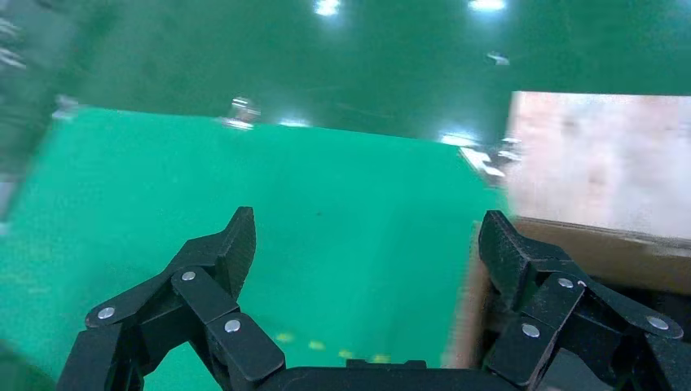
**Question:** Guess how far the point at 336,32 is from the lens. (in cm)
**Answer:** 68.0 centimeters, roughly.

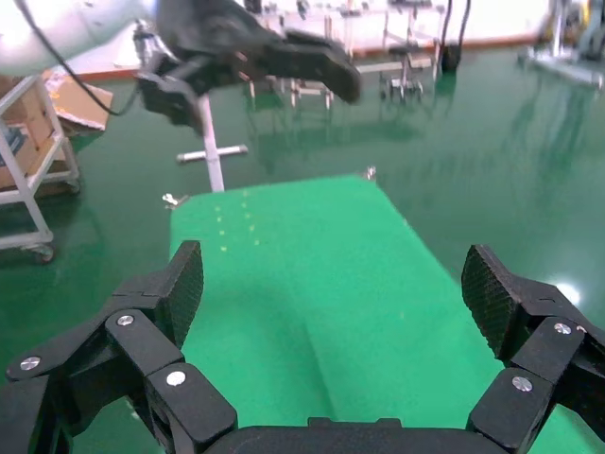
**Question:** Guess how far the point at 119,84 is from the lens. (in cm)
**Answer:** 430.3 centimeters, roughly.

